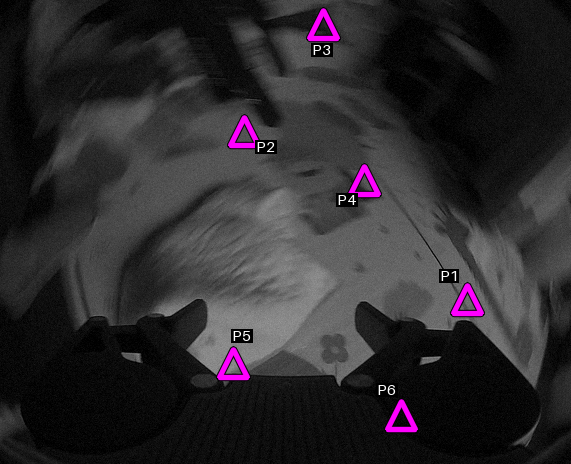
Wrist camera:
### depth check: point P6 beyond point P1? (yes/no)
No.

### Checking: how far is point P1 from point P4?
44.1cm.

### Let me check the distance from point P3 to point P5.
107.7cm.

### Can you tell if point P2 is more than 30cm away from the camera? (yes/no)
Yes.

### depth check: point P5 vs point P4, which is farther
Point P4.

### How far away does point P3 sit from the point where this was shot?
73.7cm.

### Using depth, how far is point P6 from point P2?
65.2cm.

